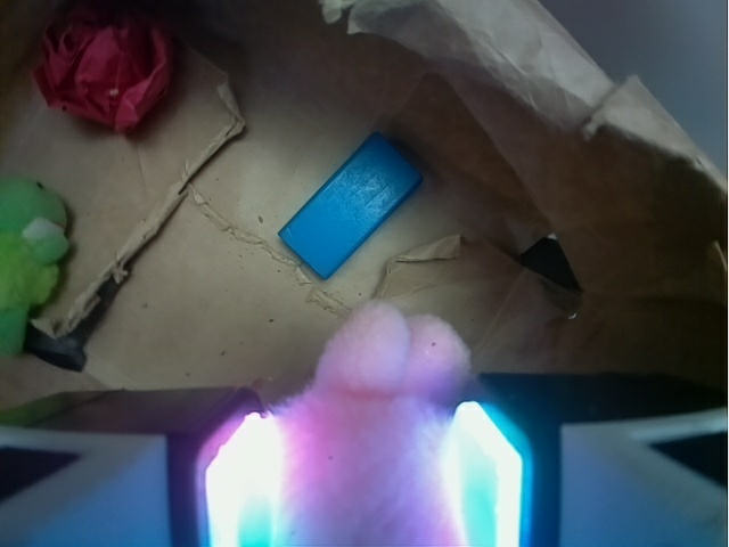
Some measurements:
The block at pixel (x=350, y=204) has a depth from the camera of 0.178 m.
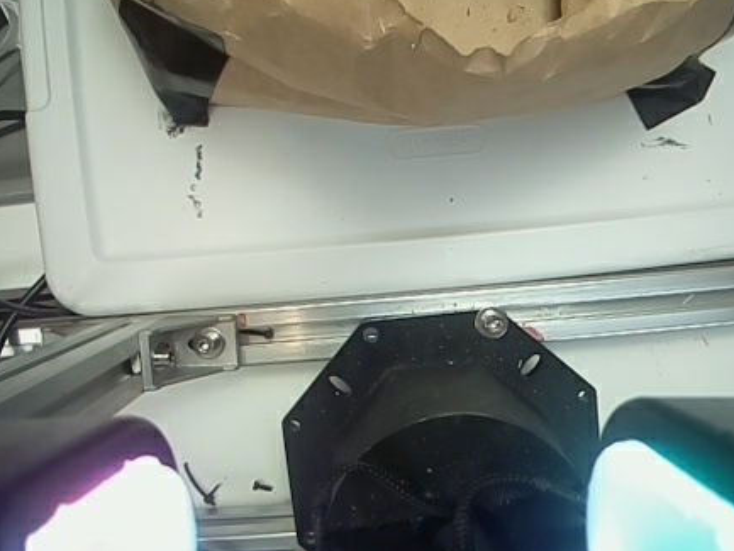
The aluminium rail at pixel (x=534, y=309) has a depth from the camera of 0.286 m.
